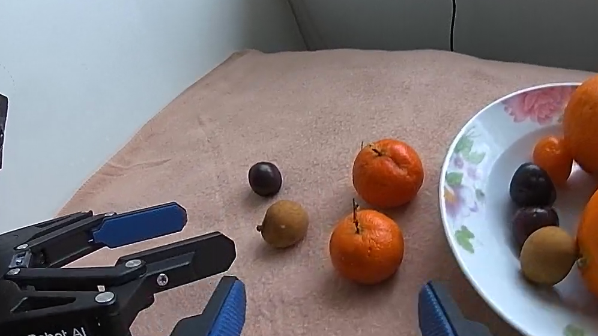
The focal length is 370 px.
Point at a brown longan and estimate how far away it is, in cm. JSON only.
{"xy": [283, 224], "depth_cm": 20.9}
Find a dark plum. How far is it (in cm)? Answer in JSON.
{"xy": [263, 177], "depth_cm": 25.2}
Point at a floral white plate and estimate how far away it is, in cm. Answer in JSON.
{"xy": [469, 149], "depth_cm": 19.1}
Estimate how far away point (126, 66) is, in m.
0.36
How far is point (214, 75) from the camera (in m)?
0.45
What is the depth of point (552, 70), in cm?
26.6
